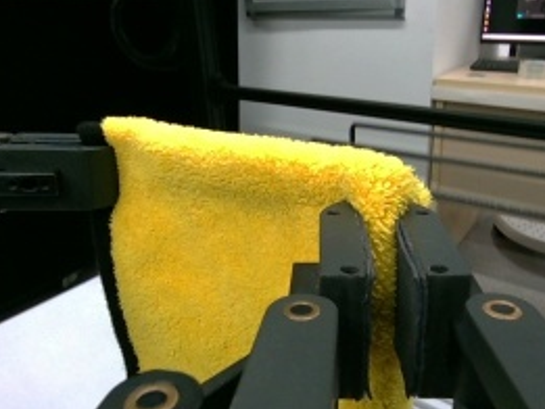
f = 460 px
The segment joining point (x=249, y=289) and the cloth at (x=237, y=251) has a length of 0.013 m.
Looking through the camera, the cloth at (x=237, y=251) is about 0.152 m away.
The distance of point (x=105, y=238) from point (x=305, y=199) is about 0.105 m.
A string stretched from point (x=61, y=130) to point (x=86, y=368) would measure 1.118 m.
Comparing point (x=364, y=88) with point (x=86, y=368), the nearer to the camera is point (x=86, y=368).
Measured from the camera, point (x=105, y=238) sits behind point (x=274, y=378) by 0.140 m.
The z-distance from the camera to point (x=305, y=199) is 0.124 m.
